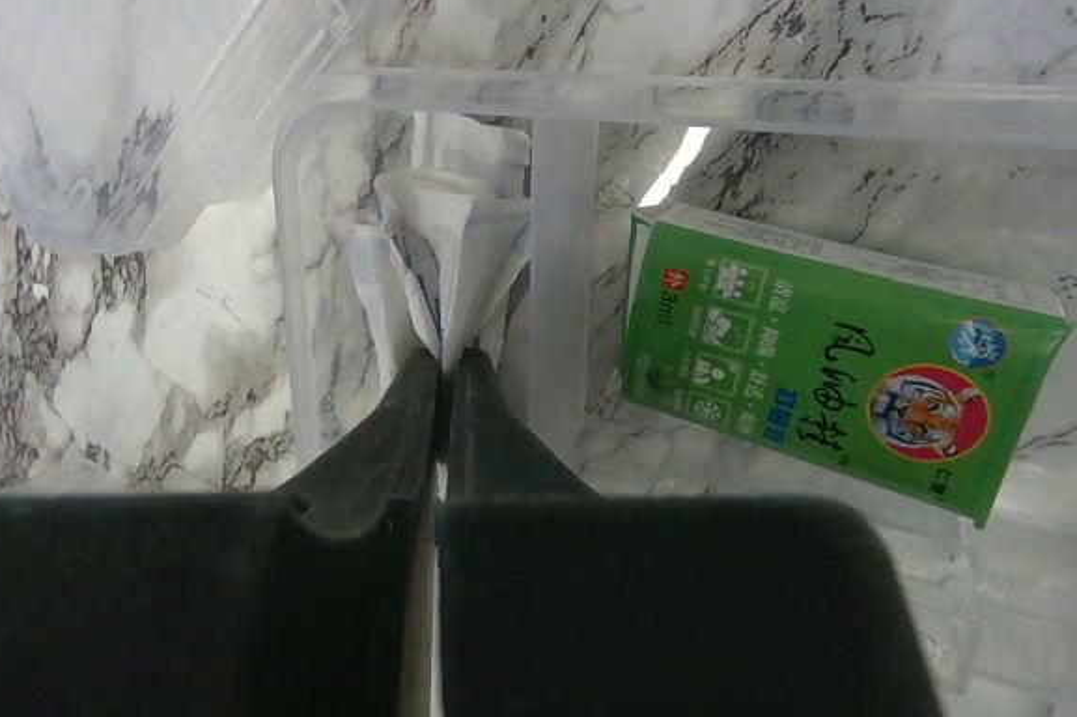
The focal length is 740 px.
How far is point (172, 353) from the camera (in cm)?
21.2
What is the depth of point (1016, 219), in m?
0.111
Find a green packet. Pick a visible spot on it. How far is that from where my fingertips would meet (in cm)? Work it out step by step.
Where the fingertips would meet: pixel (454, 369), depth ≈ 14.9 cm
Green packet: pixel (883, 370), depth ≈ 10.4 cm
Forward = object depth − fingertip depth = 10.4 − 14.9 = -4.5 cm
Right of the fingertips ≈ 6.3 cm
Down from the fingertips ≈ -0.6 cm
Straight-line distance = √(forward² + right² + down²) = √((-4.5)² + 6.3² + (-0.6)²) = 7.8 cm
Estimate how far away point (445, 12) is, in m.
0.145
